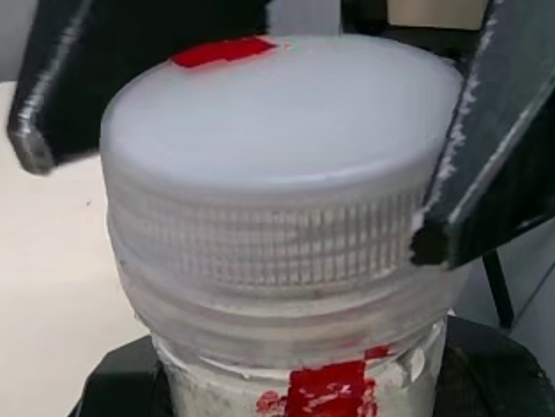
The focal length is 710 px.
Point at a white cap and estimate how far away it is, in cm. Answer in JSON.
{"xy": [269, 163], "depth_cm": 5.7}
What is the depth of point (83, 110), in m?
0.07
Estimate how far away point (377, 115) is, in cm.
6.4
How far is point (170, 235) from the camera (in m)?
0.06
